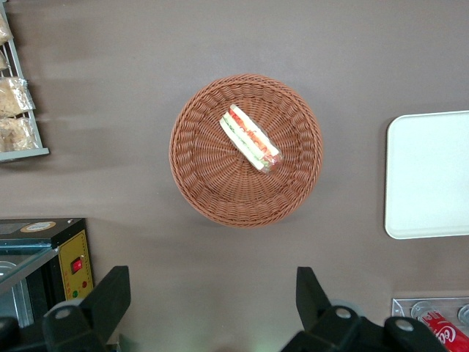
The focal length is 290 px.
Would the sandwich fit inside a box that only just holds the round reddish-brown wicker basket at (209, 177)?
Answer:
yes
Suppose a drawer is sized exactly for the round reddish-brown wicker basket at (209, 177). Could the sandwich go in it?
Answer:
yes
